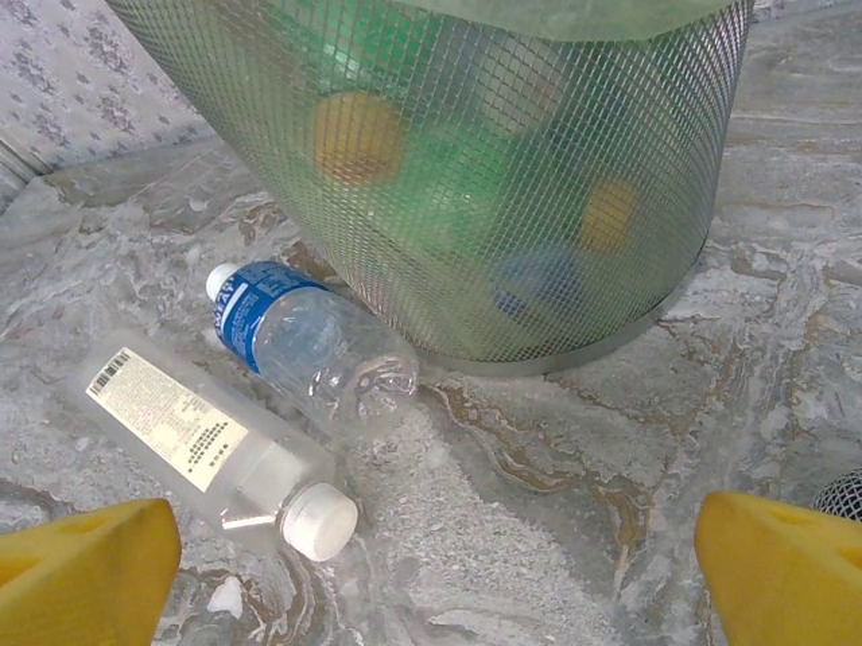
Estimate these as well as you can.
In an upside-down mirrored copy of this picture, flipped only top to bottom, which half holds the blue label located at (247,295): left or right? Left
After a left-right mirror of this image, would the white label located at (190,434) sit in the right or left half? Right
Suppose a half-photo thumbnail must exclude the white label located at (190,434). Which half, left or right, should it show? Right
